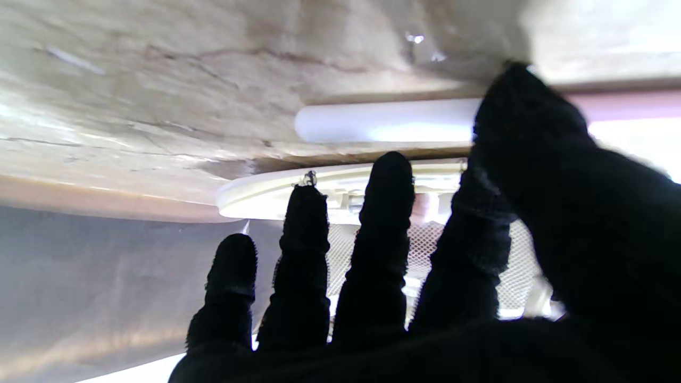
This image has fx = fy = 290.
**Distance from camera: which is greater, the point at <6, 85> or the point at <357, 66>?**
The point at <6, 85>

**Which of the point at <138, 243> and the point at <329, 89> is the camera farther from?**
The point at <138, 243>

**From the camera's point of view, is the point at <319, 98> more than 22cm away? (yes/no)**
No

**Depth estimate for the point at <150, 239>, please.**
41.0cm

